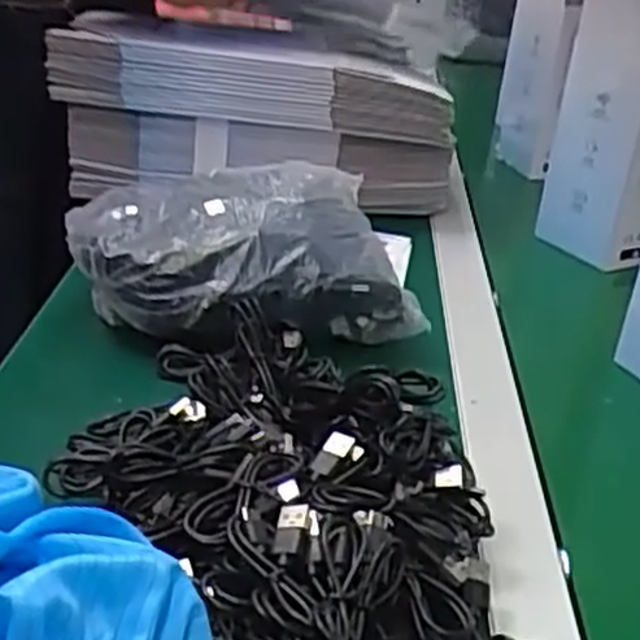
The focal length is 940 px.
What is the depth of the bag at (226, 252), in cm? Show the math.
Opposite edges: (68, 250), (388, 254)
Real span ≈ 22.4 cm
Span in the image = √((388 − 68)² + (254 − 250)²) = 320 px
Distance from the camera = focal length × real span ÷ span in the image = 940 × 22.4 ÷ 320 = 65.8 cm
